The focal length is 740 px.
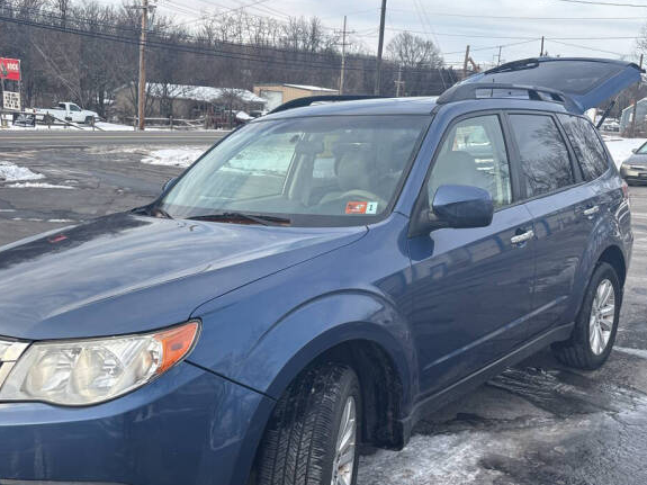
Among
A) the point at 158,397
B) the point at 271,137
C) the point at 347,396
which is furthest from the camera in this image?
the point at 271,137

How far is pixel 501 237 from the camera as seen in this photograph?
3.81 m

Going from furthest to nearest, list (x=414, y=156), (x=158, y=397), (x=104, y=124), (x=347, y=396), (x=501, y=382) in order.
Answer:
(x=104, y=124)
(x=501, y=382)
(x=414, y=156)
(x=347, y=396)
(x=158, y=397)

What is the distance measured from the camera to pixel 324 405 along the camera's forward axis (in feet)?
8.64

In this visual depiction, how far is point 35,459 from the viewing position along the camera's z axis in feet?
7.18

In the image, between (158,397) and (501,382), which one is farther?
(501,382)

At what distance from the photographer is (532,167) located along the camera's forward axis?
4.40m

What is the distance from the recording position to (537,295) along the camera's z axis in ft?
13.8

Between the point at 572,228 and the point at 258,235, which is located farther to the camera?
the point at 572,228

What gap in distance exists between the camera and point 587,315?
494 centimetres

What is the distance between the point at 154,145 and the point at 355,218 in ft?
100

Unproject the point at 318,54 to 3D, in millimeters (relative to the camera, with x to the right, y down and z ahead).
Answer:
(-491, -19970, 79623)

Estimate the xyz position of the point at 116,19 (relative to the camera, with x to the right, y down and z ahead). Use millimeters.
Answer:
(-18596, -19982, 67036)

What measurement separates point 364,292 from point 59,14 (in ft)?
239

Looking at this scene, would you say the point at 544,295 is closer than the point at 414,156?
No

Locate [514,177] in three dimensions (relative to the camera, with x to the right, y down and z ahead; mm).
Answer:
(1069, -364, 4171)

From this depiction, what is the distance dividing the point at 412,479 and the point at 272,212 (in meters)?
1.45

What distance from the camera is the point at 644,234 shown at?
1220 centimetres

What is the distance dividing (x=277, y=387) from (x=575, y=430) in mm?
2453

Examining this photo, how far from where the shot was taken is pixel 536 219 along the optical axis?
4.18 meters

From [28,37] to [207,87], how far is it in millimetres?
18419

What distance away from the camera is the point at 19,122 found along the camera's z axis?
45.8 m

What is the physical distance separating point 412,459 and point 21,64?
7458 centimetres
